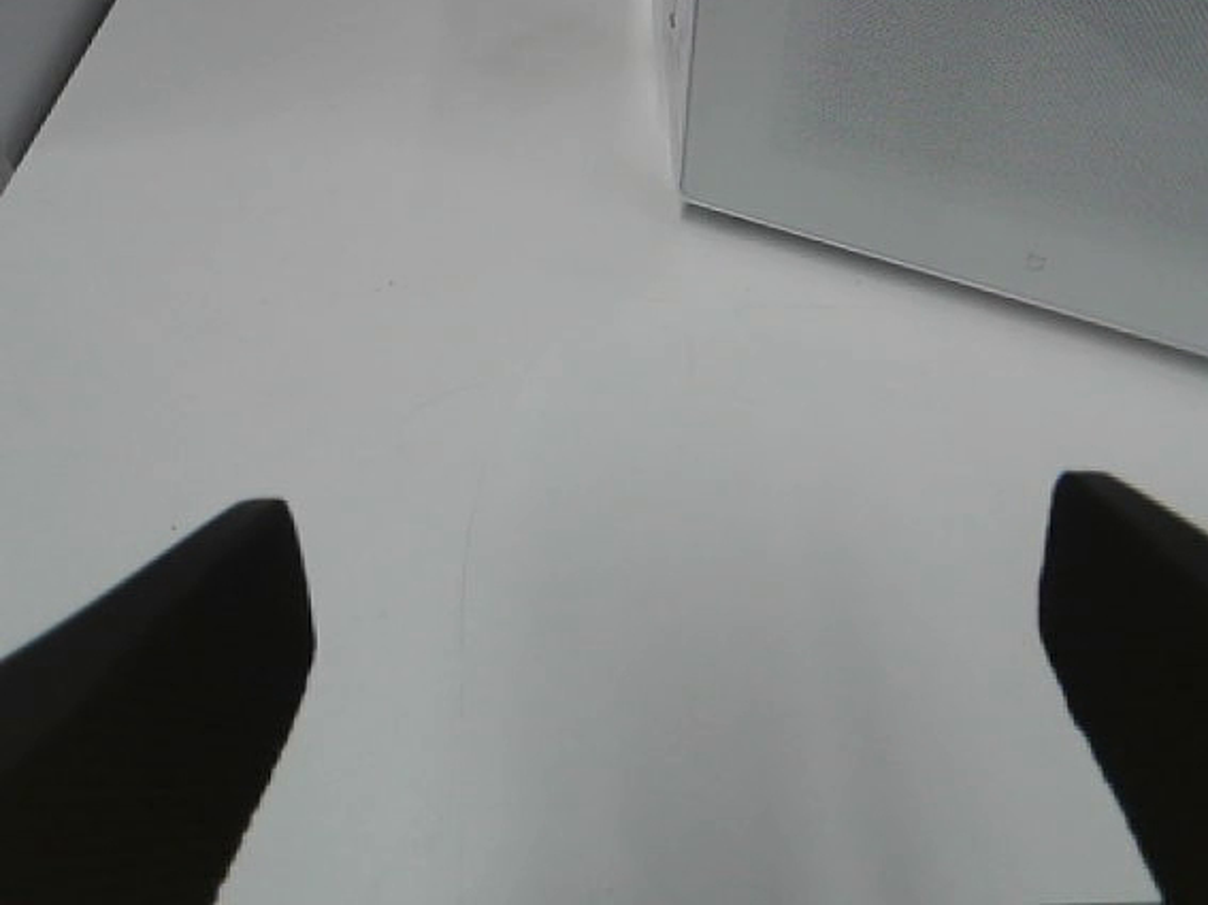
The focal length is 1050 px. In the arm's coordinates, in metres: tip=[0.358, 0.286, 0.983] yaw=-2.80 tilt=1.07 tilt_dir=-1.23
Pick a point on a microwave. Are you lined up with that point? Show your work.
Microwave: pixel (1068, 96)
Going straight down, the gripper lands: below the image
Error right in the image ≈ 0.154 m
Error up in the image ≈ 0.280 m
Image right, in the arm's axes = (cos(yaw), sin(yaw)) = (cos(-2.80), sin(-2.80)) = (-0.942, -0.335)
Image up, in the arm's axes = (-sin(yaw), cos(yaw)) = (0.335, -0.942)
Move = error right * image right + error up * image up = 0.154 * (-0.942, -0.335) + 0.280 * (0.335, -0.942) = (-0.051, -0.315) m
New position = tip + move = (0.358, 0.286) + (-0.051, -0.315) = (0.307, -0.029) m
Distance to move = sqrt((-0.051)^2 + (-0.315)^2) = 0.319 m
Lined up (within 0.02 m)? 0.319 >= 0.02, so no
